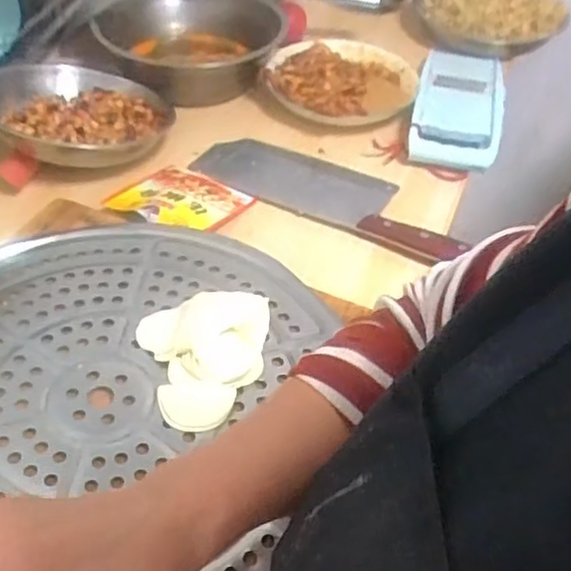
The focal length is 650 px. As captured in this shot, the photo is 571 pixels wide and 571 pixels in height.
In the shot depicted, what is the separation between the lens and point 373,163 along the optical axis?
2.659 feet

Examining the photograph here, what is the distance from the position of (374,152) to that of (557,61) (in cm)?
52.9

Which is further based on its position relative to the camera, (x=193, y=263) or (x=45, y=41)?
(x=45, y=41)

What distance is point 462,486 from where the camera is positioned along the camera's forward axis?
190 mm

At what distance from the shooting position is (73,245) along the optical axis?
62.6 cm

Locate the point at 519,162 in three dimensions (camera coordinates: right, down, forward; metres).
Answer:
(0.424, -0.214, 1.275)

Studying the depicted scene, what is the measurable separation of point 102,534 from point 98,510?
0.048ft

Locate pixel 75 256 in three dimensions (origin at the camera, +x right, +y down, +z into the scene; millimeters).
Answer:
(-199, -26, 614)

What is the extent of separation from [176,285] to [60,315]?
106 mm

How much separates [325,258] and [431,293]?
0.34m

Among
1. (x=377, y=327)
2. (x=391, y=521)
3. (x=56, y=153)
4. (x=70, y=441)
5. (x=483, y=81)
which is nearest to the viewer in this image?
(x=391, y=521)

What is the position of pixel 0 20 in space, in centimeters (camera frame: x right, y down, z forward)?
(-36.8, -33.5, 88.0)

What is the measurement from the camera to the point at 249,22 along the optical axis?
1055mm

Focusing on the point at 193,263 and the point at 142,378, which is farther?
the point at 193,263

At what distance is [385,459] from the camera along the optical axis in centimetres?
23.2

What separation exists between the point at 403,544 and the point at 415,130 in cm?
68.2

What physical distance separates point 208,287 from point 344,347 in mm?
262

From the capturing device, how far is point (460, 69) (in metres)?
0.95

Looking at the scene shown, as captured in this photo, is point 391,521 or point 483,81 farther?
point 483,81

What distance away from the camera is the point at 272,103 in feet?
2.90

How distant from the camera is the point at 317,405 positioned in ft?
1.07

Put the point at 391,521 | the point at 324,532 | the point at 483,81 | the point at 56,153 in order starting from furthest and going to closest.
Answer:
the point at 483,81 > the point at 56,153 > the point at 324,532 > the point at 391,521

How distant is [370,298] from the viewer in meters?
0.68
